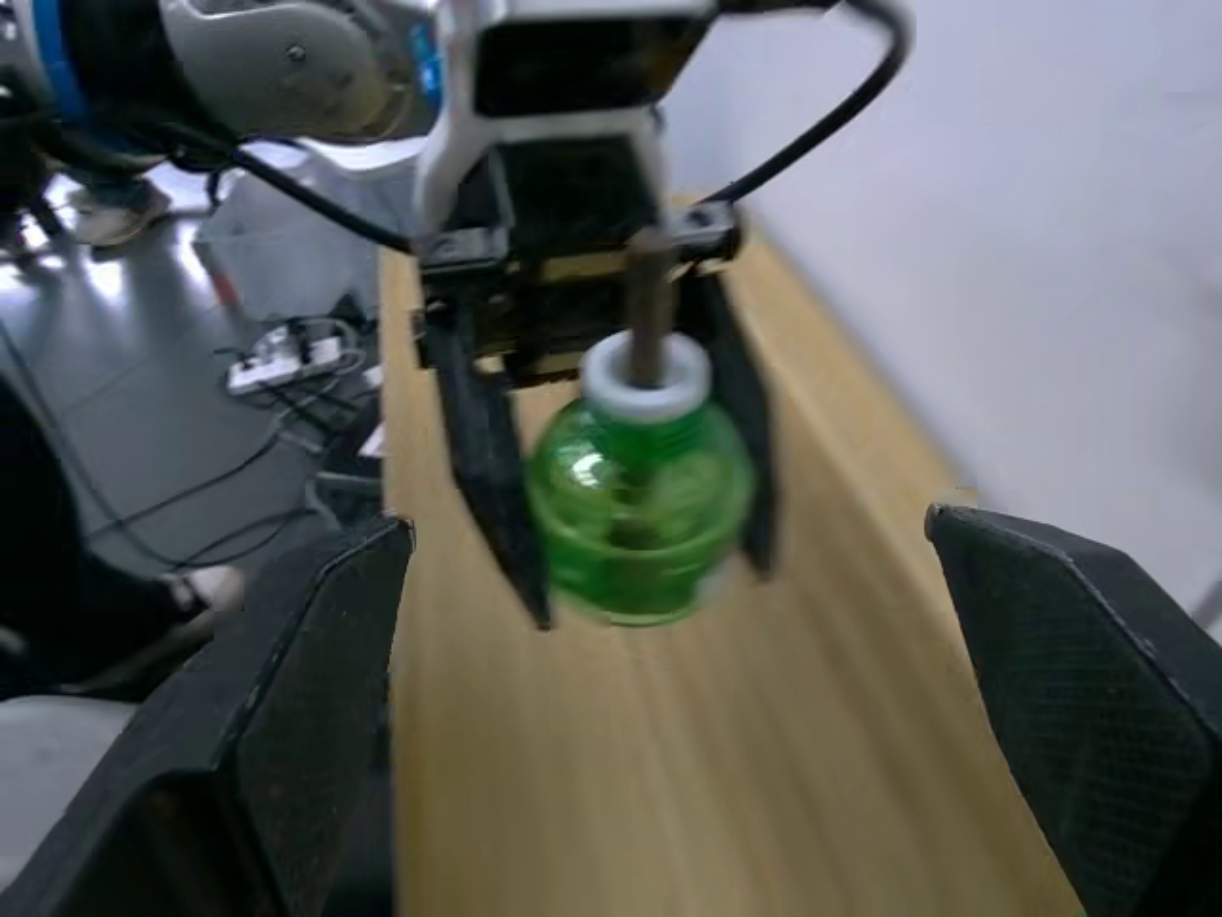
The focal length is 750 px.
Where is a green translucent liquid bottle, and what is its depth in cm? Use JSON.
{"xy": [638, 476], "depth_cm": 13.8}
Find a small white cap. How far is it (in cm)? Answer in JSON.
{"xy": [608, 390], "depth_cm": 13.3}
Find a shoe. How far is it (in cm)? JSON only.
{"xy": [210, 593], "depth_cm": 106.3}
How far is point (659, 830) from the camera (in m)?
0.263
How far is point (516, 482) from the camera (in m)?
0.151
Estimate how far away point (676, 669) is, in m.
0.306
